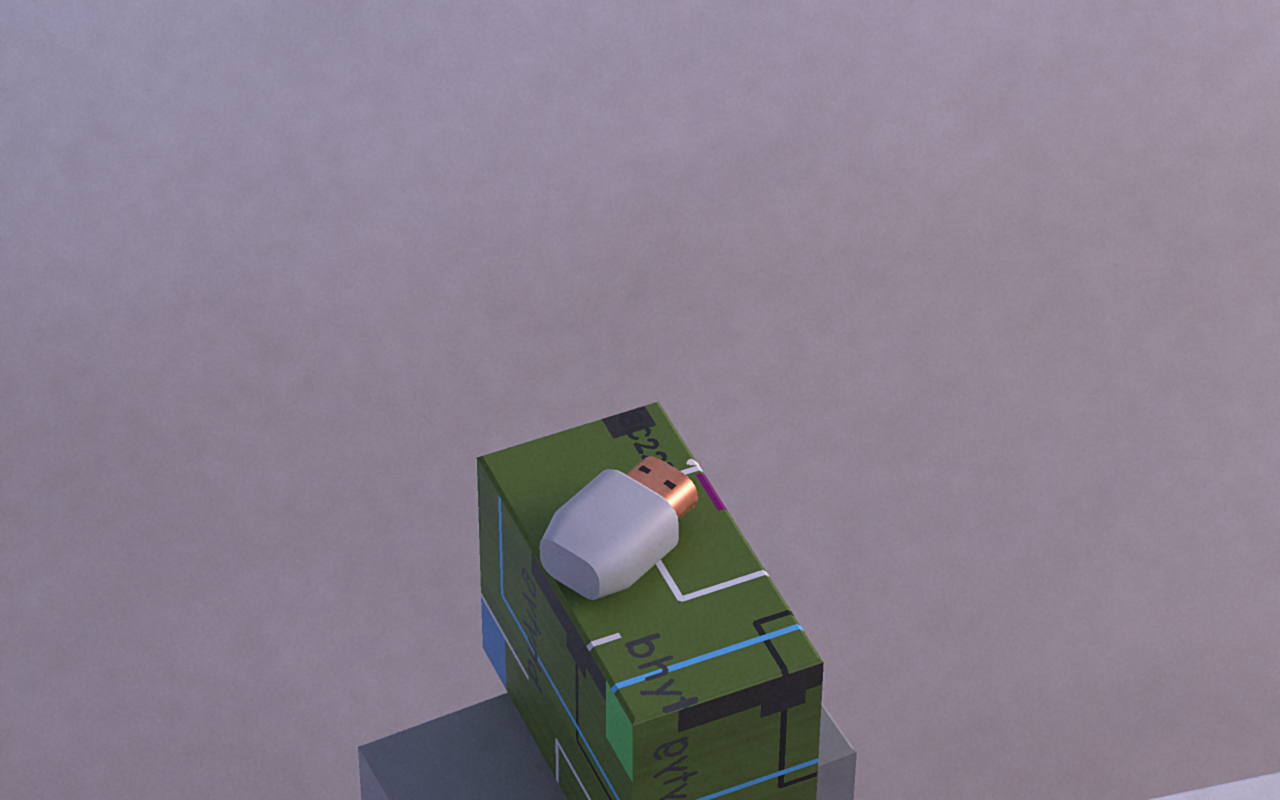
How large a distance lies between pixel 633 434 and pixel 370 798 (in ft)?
0.270

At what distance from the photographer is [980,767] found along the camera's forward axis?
1.300 m

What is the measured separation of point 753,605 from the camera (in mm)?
691

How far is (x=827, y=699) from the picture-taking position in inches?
49.49

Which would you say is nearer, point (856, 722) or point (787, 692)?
point (787, 692)

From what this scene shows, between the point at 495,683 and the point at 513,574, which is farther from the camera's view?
the point at 495,683

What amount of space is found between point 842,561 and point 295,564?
6.54 inches

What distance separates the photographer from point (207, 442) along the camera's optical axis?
1.113 metres

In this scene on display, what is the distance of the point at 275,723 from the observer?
119.8 cm

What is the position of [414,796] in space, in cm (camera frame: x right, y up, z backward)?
(-3.9, -6.9, -72.7)

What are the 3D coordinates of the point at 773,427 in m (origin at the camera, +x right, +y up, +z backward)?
(0.037, -0.008, -1.168)

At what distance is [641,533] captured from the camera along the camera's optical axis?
68.7cm

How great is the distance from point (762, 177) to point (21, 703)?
259 mm

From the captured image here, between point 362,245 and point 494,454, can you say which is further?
point 362,245

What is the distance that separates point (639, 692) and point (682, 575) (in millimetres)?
27

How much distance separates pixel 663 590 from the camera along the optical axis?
0.693 metres

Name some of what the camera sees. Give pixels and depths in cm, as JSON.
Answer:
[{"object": "box", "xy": [651, 650], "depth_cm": 68.3}]

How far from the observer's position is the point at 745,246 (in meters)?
1.116
